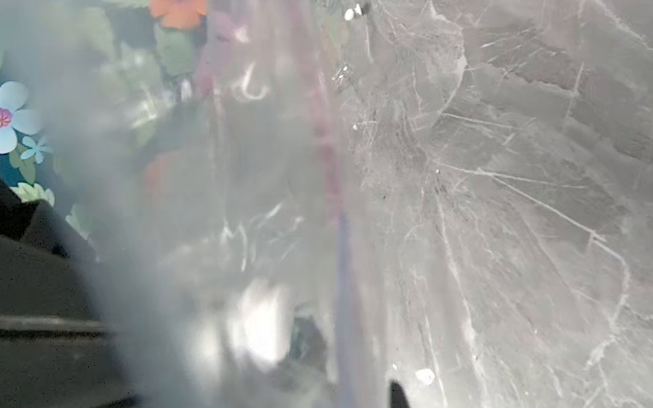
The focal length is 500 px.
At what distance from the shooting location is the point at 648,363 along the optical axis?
267 mm

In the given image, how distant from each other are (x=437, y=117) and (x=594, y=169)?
0.13 metres

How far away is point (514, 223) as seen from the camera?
0.34m

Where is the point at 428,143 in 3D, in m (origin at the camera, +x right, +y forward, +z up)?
(0.085, 0.404, 0.049)

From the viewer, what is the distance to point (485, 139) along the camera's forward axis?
36.9 centimetres

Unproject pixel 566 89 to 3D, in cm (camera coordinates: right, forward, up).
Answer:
(17.1, 33.8, 7.6)

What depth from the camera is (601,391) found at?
0.913ft

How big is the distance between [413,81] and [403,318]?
0.19 meters

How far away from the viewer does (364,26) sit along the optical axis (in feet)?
1.65

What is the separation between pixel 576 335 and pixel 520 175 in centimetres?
10.2

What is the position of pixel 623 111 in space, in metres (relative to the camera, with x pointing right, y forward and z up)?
(0.191, 0.308, 0.056)

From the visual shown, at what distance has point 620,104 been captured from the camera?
31.0 cm

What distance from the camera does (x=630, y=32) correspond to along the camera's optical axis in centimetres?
31.9

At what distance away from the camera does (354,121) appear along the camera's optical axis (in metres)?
0.47

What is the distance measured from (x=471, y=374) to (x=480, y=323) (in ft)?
0.10

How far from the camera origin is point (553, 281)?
0.31 meters
